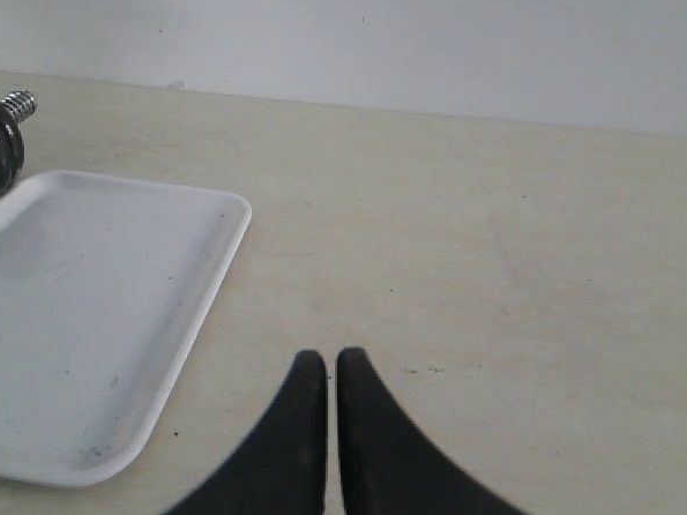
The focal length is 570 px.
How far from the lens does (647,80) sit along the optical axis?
631 millimetres

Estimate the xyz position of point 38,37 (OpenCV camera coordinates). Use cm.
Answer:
(-35.0, -25.3, 64.4)

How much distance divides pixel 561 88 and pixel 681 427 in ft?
1.396

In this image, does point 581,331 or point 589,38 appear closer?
point 581,331

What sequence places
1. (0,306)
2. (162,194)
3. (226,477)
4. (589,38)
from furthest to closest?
(589,38) > (162,194) > (0,306) > (226,477)

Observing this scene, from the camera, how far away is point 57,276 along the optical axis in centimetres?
38.7

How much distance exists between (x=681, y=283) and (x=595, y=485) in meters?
0.223

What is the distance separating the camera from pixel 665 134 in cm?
67.7

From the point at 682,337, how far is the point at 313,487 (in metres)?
0.407

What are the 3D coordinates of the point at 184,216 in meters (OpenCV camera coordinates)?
(-0.129, -0.033, 0.460)

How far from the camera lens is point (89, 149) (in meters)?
0.535

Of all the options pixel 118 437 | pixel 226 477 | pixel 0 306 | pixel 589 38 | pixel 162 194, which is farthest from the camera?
pixel 589 38

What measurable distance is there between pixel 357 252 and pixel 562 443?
19.6 centimetres

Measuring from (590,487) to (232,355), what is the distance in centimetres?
20.7

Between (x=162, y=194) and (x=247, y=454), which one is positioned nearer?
(x=247, y=454)

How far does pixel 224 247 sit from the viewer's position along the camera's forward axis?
0.431 m

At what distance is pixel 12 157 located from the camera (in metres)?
0.422

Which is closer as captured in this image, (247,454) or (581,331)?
(247,454)

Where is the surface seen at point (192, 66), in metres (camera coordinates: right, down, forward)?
(-0.177, -0.223, 0.656)

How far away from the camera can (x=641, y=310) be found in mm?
421

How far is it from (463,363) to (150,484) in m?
0.192

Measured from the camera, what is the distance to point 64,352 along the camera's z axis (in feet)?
1.100

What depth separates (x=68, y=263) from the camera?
0.400 metres
